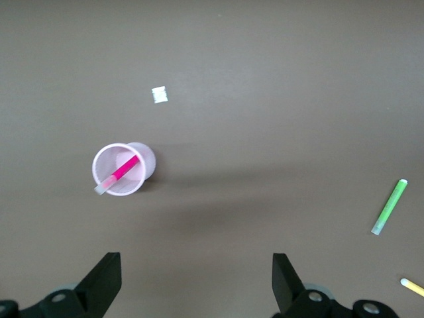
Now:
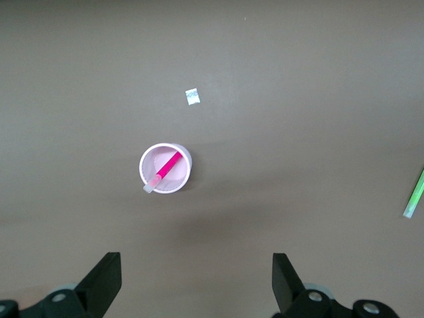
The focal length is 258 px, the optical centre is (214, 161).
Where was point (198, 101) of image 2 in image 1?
[165, 99]
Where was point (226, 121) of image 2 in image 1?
[193, 123]
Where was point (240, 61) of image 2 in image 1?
[212, 60]
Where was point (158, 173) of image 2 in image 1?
[113, 174]
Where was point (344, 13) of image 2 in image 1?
[325, 17]
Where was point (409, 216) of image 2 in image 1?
[377, 233]
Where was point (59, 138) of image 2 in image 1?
[17, 128]
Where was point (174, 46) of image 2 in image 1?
[143, 39]
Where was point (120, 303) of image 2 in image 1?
hidden
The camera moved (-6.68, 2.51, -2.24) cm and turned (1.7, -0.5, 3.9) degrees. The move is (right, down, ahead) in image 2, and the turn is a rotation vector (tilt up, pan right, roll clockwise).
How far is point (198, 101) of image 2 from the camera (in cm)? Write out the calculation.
Match in image 1: (165, 99)
Lens distortion: small
With the camera's turn undone = (165, 99) rotated by (-1.7, 0.5, -3.9) degrees = (164, 110)
Disparity in x = 164 - 198 = -34 px
Pixels from centre = 164 - 214 = -50 px
Depth = (focal length * move right - pixels from centre * move ahead) / disparity = (258 * (-6.68) - (-50) * (-2.24)) / (-34) = (-1723.44 - 112) / (-34) = -1835.44 / (-34) = 54.0 cm
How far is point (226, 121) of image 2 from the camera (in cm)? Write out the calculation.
Match in image 1: (193, 123)
Lens distortion: small
With the camera's turn undone = (193, 123) rotated by (-1.7, 0.5, -3.9) degrees = (193, 132)
Disparity in x = 193 - 226 = -33 px
Pixels from centre = 193 - 214 = -21 px
Depth = (focal length * move right - pixels from centre * move ahead) / disparity = (258 * (-6.68) - (-21) * (-2.24)) / (-33) = (-1723.44 - 47.04) / (-33) = -1770.48 / (-33) = 53.7 cm
